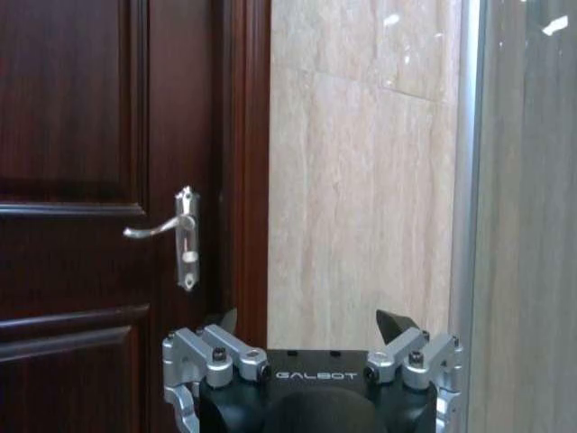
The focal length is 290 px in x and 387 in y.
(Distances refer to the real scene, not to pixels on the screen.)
The distance separating the spot at <7, 224> and the spot at <550, 357> is roughly 105.2cm.
Measured from the camera, the farther of the silver lever handle near <167, 228> and the spot at <426, 317> is the spot at <426, 317>.
Of the spot at <466, 234> and the spot at <258, 157>, the one farther from the camera is the spot at <466, 234>.
Of the spot at <550, 357> and the spot at <7, 224>, the one with the larger depth is the spot at <550, 357>.
Looking through the camera, the spot at <153, 330> is about 55.8cm away.
Looking through the camera, the spot at <306, 253> is about 56.7cm away.
